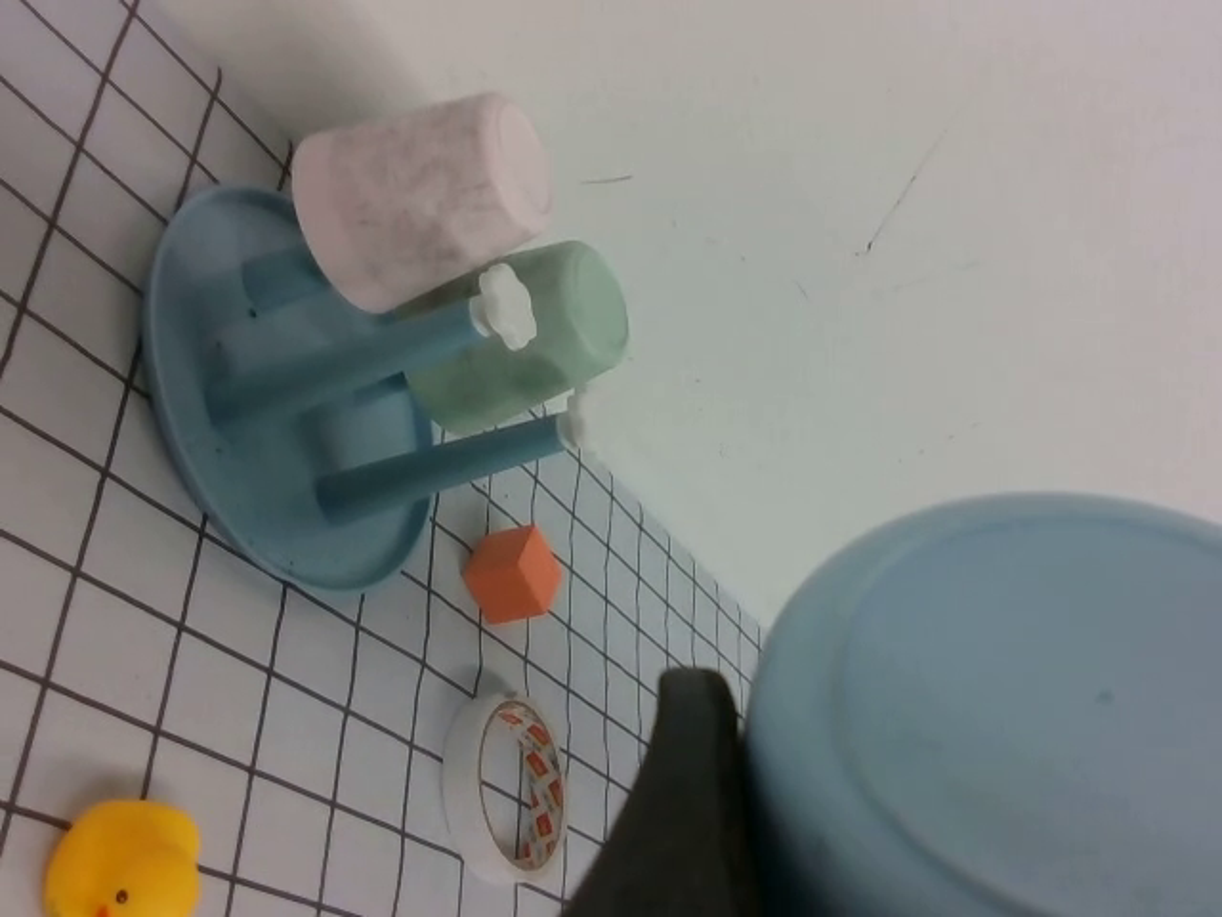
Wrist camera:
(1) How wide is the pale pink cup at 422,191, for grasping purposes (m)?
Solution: 0.067 m
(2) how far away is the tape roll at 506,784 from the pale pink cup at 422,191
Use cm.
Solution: 31.6 cm
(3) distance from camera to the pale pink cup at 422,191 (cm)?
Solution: 45.6 cm
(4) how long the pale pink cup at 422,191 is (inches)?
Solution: 4.1 in
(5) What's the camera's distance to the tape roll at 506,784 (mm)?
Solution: 612 mm
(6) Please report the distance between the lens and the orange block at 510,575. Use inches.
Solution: 24.3 in
